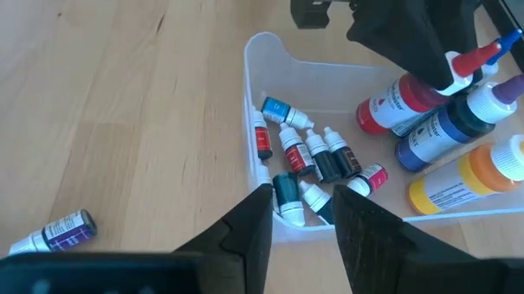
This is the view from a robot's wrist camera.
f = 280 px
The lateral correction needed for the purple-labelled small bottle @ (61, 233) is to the left.
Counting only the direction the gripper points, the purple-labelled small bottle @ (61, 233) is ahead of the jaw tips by 0.044 meters.
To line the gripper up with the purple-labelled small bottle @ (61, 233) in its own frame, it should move 0.141 meters to the left and 0.046 meters down.
